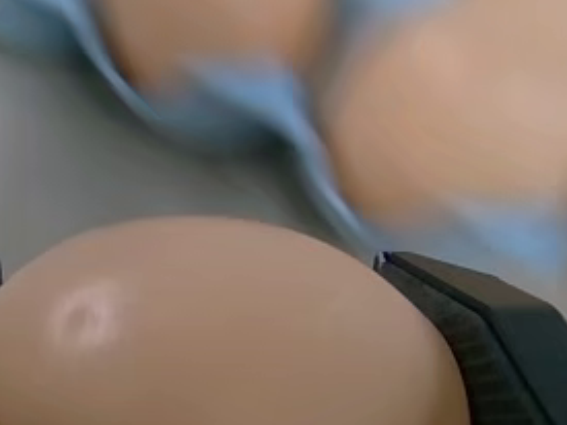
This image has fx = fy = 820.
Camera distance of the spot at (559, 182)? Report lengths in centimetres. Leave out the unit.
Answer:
12.6
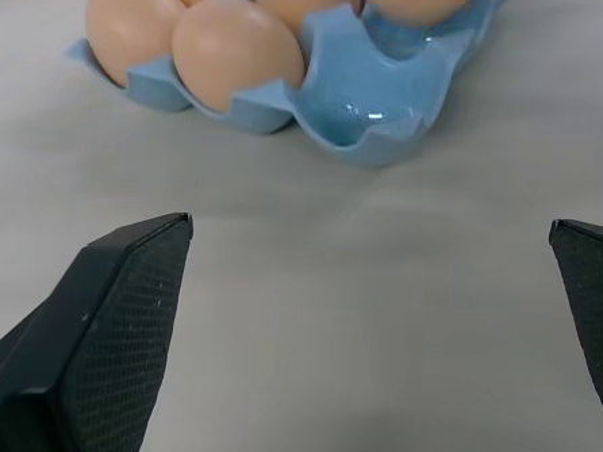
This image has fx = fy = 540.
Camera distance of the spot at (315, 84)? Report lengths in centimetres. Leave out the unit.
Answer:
16.9
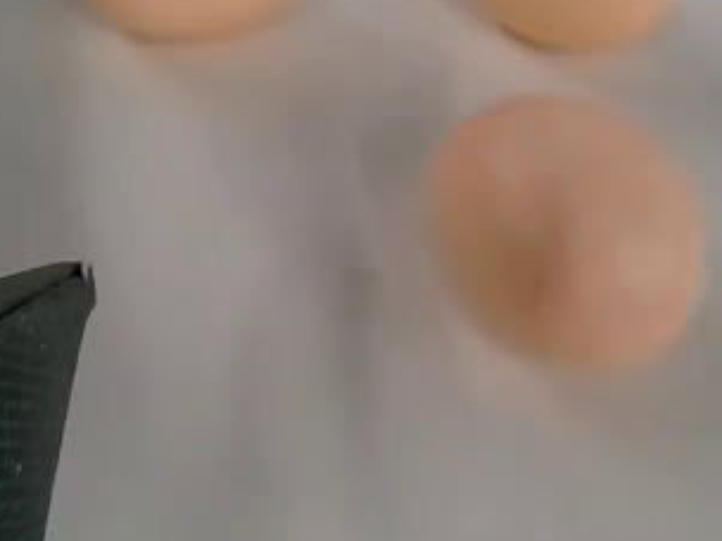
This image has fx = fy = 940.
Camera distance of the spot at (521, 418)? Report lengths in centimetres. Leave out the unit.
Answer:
16.1
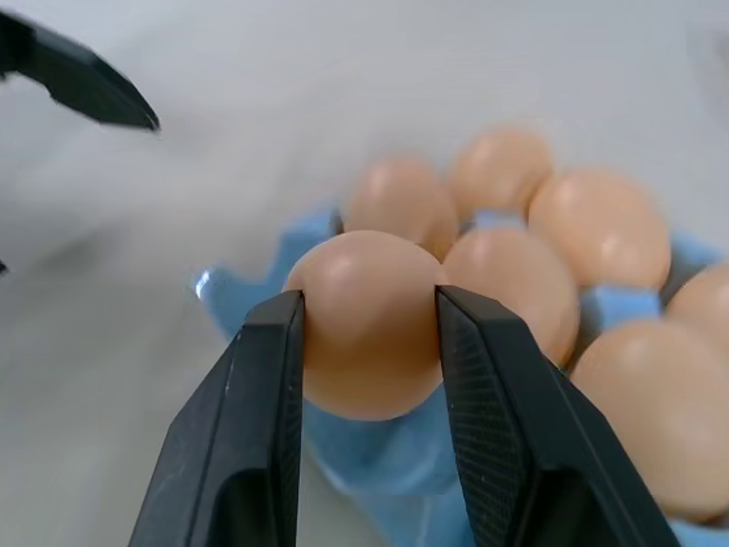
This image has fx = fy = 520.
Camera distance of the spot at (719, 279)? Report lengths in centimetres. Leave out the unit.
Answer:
14.0
